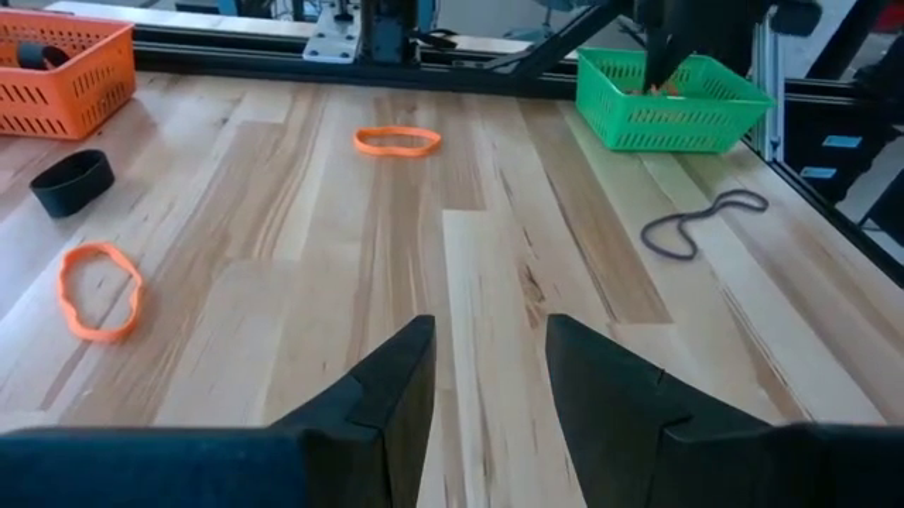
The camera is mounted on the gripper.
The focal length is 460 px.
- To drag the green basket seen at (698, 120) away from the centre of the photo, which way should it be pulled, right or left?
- right
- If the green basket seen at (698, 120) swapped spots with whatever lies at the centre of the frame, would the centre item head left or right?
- right
